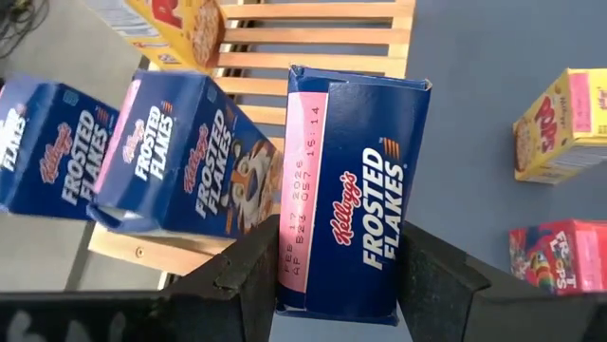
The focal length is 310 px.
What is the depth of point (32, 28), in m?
2.077
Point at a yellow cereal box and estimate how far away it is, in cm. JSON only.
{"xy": [561, 126], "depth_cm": 26.8}
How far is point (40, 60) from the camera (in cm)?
197.9
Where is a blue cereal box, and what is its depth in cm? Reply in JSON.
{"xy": [355, 113], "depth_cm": 8.0}
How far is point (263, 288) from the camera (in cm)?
7.8
